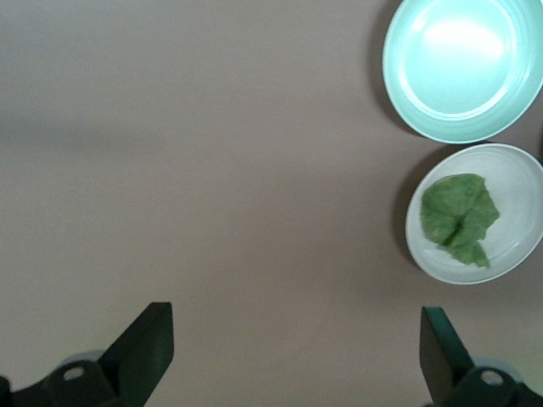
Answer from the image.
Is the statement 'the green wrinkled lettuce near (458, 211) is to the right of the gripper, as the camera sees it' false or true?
True
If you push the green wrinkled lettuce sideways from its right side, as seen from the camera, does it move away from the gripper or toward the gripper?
Toward the gripper
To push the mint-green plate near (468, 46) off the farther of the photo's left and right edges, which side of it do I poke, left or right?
Right
